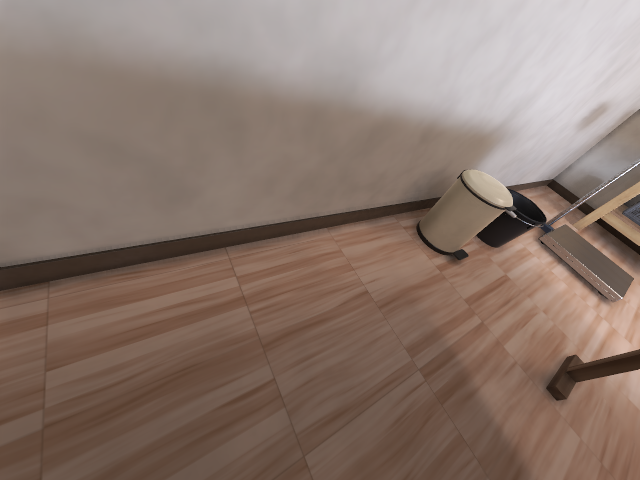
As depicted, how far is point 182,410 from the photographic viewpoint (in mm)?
578

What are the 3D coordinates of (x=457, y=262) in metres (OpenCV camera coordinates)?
(0.715, 0.117, 1.293)

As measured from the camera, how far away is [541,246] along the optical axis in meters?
1.731

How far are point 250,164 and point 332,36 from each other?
348 mm

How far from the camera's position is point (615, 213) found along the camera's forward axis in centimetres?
198.4

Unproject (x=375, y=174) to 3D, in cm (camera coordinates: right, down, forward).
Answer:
(22.4, -26.5, 100.5)

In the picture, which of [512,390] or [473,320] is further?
[473,320]

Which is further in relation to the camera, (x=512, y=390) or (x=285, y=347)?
(x=512, y=390)

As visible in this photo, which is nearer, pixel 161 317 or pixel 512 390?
pixel 161 317

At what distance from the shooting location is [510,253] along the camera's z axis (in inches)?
60.22

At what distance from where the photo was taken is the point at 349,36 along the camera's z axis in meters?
0.544

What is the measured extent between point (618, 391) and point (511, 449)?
769 mm

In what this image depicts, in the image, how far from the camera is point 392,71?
0.665 m

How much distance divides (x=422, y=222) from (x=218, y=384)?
1159mm

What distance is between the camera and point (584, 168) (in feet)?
8.099

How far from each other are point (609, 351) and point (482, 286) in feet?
2.328

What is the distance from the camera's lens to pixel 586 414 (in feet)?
3.102

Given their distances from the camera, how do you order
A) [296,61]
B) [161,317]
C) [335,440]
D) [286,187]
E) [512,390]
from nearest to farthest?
[296,61], [335,440], [161,317], [286,187], [512,390]

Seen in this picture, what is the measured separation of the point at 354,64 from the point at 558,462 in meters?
1.332

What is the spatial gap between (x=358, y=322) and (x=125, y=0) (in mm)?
920

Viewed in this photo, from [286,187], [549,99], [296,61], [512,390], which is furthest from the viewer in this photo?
[549,99]

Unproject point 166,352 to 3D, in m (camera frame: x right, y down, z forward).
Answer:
(-0.394, 0.289, 0.638)

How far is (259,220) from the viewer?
34.74 inches
